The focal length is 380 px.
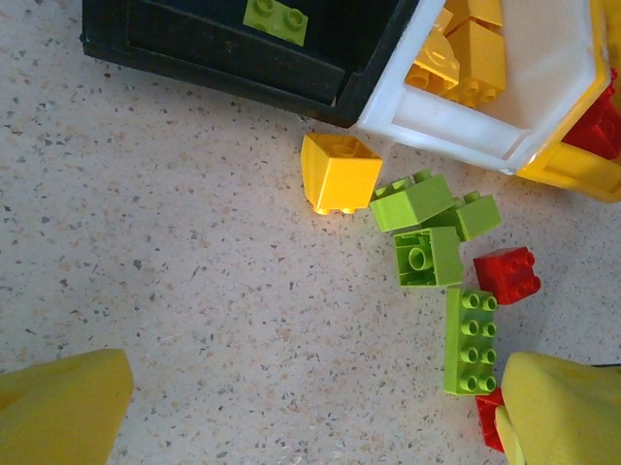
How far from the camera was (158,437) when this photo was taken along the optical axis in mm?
157

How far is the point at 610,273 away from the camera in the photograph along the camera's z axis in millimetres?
327

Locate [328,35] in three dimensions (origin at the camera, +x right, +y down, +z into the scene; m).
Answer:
(0.010, -0.108, 0.205)

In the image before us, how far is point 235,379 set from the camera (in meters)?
0.174

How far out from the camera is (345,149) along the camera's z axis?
0.197m

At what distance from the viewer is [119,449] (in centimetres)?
15.1

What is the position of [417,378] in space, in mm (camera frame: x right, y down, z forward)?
(63, 86, 220)

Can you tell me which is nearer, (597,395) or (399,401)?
(597,395)

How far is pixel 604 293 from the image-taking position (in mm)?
319

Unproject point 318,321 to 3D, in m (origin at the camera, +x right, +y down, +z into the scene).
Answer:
(0.004, 0.047, 0.197)

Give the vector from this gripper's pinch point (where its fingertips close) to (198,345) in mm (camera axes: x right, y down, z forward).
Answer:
(-52, 17, 76)

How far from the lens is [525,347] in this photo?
0.265 metres

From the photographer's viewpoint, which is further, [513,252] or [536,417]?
[513,252]

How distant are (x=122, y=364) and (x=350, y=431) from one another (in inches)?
5.69

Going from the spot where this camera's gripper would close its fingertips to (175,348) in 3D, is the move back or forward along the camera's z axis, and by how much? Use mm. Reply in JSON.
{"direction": "forward", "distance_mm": 72}

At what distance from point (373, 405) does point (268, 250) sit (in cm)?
10.3

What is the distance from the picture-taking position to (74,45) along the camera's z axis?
0.537 feet

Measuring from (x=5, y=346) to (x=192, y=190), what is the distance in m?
0.094

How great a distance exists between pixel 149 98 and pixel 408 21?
0.120 metres

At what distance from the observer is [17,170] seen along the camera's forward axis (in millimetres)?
148

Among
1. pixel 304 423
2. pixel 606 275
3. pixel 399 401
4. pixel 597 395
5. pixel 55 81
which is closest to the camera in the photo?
pixel 597 395

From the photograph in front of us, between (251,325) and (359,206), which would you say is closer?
(251,325)

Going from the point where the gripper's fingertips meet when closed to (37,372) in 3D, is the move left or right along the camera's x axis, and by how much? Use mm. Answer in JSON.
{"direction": "left", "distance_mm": 57}

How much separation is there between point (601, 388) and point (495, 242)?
21.2 centimetres

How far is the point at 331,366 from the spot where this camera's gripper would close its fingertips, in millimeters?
110

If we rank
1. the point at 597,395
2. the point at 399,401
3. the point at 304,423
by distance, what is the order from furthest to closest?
1. the point at 399,401
2. the point at 304,423
3. the point at 597,395

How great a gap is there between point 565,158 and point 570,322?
13.3 cm
